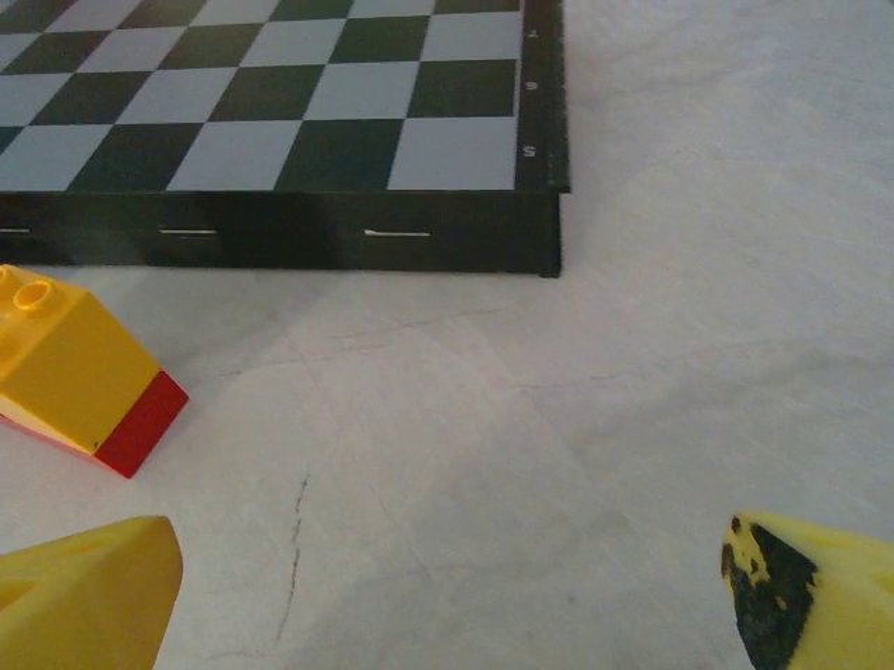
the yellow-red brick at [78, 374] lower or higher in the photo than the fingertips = higher
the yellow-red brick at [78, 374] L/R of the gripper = left
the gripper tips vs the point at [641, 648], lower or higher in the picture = higher
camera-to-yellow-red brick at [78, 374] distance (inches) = 6
